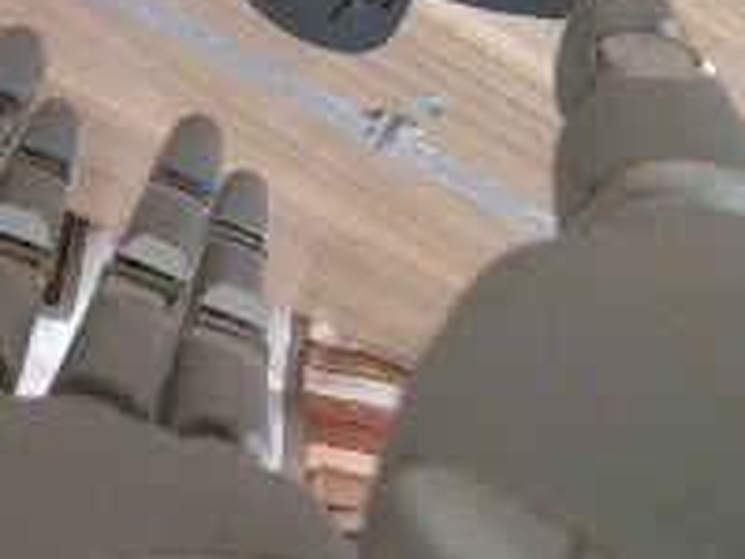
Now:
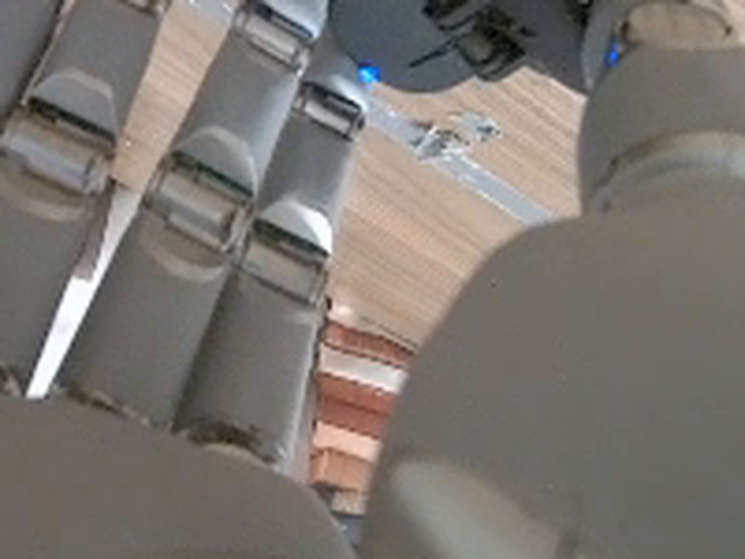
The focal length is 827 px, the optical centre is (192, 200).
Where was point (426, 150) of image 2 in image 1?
[380, 139]
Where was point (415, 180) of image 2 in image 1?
[374, 173]
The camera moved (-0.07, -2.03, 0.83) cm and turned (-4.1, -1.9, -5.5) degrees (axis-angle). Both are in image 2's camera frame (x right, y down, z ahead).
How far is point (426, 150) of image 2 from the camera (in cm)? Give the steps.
In image 1: (380, 139)
Lens distortion: small
Corrected for the turn = (380, 139) rotated by (4.1, 1.9, 5.5) degrees = (418, 98)
Disparity in y = 98 - 150 = -52 px
Pixels from centre = 98 - 200 = -102 px
Depth = (focal length · move down - pixels from centre · move ahead) / disparity = (827 · (-2.03) - (-102) · 0.83) / (-52) = (-1678.81 - (-84.66)) / (-52) = -1594.15 / (-52) = 30.7 cm
